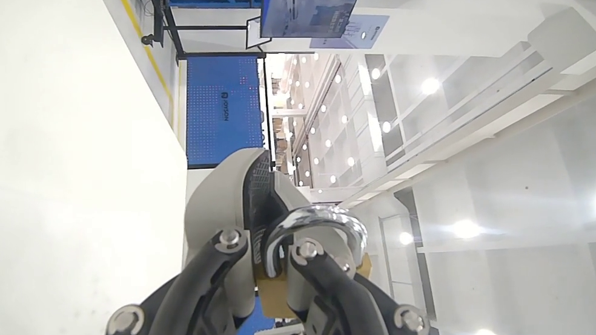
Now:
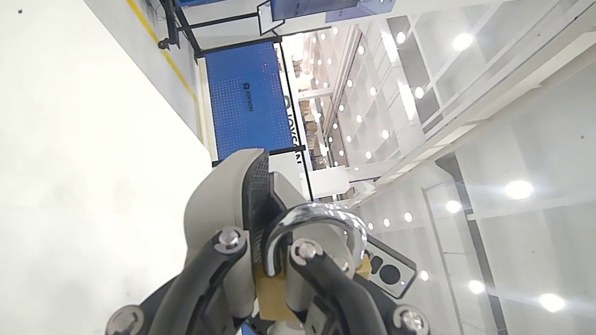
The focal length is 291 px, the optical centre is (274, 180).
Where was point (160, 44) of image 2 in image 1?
[143, 39]
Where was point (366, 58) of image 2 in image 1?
[341, 87]
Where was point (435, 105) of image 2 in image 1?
[399, 141]
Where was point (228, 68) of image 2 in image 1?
[209, 75]
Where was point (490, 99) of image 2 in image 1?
[449, 142]
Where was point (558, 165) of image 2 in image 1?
[503, 210]
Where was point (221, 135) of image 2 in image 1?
[193, 140]
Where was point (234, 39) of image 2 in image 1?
[219, 47]
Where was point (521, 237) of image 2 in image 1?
[464, 273]
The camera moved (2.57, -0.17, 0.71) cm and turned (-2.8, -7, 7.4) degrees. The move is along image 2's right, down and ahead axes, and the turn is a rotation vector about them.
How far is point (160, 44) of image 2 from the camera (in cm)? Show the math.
In image 1: (143, 39)
Lens distortion: small
With the camera's turn undone = (143, 39) rotated by (2.8, 7, -7.4) degrees = (164, 44)
Disparity in x = 164 - 160 = 4 px, too small to triangulate
Depth by eye ≈ 243.1 cm
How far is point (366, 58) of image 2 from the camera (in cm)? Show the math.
In image 1: (341, 87)
Lens distortion: small
With the camera's turn undone = (341, 87) rotated by (2.8, 7, -7.4) degrees = (367, 57)
Disparity in x = 367 - 366 = 1 px, too small to triangulate
Depth by eye ≈ 774.7 cm
